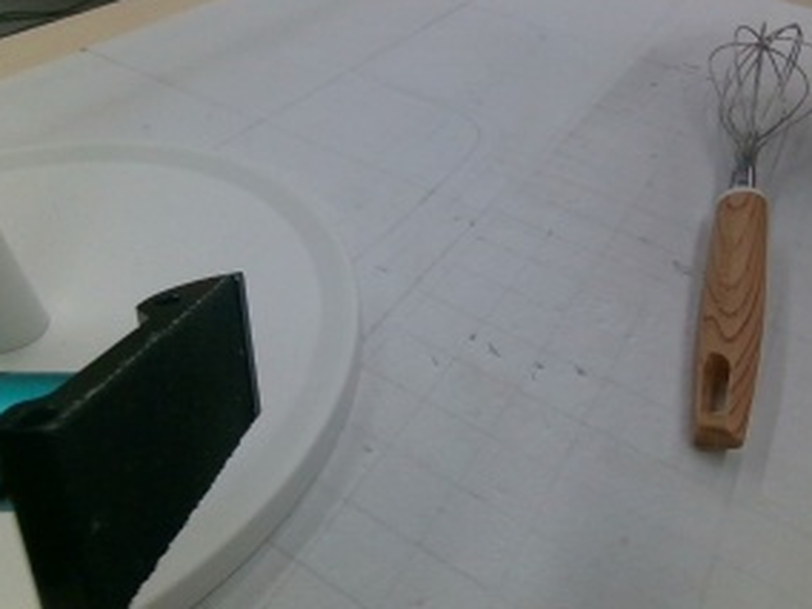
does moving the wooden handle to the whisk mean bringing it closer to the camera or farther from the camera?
farther
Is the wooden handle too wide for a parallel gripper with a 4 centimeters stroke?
No.
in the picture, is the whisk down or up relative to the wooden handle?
up
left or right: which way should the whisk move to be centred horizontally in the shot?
left
